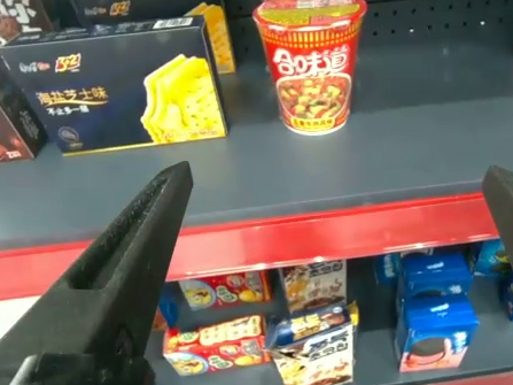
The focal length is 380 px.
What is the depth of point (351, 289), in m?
0.71
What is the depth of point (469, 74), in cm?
43.1
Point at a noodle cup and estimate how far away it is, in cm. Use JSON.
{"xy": [310, 61], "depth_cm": 29.8}
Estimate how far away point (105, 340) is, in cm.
7.0
